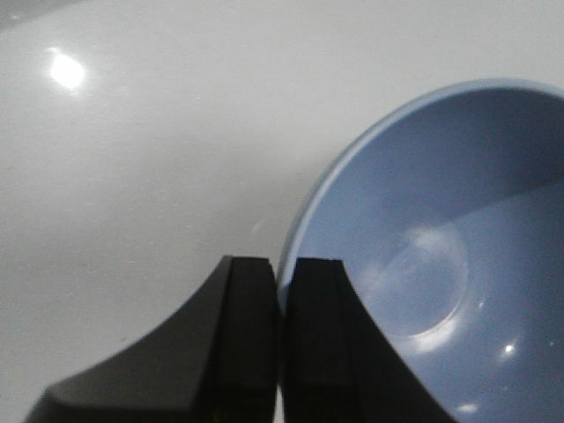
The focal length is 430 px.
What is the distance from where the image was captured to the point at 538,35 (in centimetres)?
34.5

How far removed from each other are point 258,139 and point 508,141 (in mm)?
180

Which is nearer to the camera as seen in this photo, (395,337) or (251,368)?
(251,368)

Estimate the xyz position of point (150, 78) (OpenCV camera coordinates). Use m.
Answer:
(-0.093, -0.079, 0.304)

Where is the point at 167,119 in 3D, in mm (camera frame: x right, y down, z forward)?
(-80, -50, 301)

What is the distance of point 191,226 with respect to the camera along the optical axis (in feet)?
0.959

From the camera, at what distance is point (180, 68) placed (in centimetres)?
30.8

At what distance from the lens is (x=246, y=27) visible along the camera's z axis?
0.318m

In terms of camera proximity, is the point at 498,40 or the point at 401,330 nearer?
the point at 401,330

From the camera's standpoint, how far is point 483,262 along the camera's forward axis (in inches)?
7.07

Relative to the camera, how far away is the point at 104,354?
10.81 inches

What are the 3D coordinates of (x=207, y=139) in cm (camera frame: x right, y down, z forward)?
(-5.3, -3.7, 30.2)

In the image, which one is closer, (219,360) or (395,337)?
(219,360)

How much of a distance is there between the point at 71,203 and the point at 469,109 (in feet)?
0.808

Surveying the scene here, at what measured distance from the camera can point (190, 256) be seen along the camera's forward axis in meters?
0.290

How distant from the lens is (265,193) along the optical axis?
302 mm

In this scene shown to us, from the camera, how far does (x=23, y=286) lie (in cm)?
27.2

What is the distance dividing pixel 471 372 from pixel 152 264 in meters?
0.198

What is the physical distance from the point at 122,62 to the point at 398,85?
0.200 meters

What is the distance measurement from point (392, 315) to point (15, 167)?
0.252 metres

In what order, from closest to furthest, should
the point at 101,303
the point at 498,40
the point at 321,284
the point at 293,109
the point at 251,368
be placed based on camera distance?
the point at 251,368, the point at 321,284, the point at 101,303, the point at 293,109, the point at 498,40

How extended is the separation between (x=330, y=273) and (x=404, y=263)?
77mm

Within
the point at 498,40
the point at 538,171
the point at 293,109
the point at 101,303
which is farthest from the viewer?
the point at 498,40
